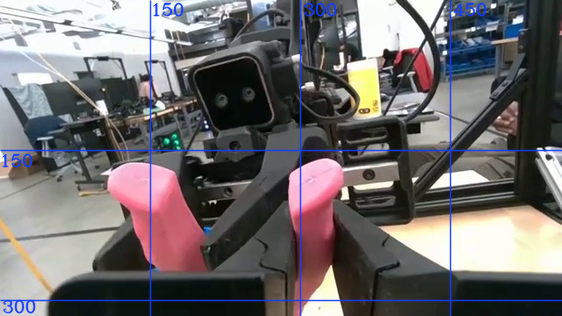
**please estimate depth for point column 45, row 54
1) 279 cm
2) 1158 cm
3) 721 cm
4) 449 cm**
4

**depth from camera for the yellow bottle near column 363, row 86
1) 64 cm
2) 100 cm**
2

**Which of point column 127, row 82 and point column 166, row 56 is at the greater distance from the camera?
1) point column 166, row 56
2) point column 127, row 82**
1

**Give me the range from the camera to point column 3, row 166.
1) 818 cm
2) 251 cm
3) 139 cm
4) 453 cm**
4

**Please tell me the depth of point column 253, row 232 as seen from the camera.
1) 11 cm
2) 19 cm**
1

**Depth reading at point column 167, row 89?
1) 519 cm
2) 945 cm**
1

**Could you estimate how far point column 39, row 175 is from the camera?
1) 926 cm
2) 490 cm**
2

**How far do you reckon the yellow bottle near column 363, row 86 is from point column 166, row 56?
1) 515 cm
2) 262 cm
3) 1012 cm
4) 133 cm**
1

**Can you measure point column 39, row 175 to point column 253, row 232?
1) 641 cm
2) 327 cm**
1

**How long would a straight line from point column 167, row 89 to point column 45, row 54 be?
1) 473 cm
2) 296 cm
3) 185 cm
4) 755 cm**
3

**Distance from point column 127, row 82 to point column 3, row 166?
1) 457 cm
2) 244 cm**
2

